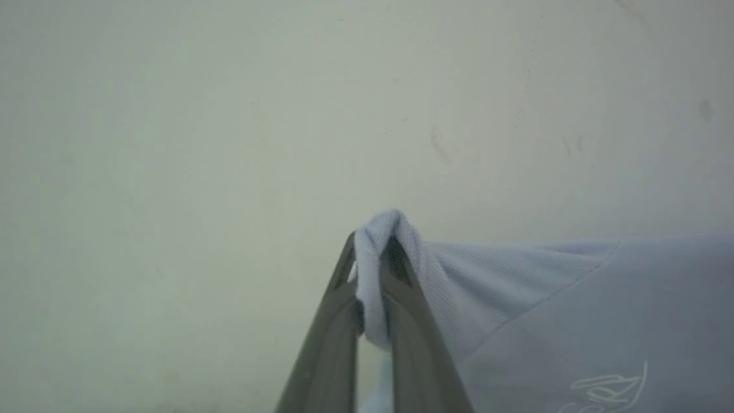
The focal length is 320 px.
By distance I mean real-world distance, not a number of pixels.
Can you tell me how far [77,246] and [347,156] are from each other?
27.8cm

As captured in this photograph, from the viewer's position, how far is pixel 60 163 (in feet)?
0.959

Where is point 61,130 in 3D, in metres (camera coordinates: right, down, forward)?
(-0.273, -0.067, 0.288)

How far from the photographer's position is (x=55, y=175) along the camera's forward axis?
0.962 feet

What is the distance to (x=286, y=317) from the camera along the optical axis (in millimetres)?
353

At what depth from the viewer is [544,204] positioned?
0.302 meters

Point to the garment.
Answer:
[622, 318]

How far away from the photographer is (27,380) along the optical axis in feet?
1.249

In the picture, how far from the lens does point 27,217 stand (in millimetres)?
301

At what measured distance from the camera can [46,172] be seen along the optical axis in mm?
291

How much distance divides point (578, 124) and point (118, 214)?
1.456ft

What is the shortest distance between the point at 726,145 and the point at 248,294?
0.509 meters

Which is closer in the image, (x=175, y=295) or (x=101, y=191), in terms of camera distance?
(x=101, y=191)

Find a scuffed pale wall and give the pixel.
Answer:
(228, 96)

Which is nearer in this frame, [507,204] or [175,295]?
[507,204]

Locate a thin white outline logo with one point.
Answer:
[602,394]

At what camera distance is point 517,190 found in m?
0.301

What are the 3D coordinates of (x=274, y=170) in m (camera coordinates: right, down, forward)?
(-0.086, -0.033, 0.305)

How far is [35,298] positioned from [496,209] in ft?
1.602
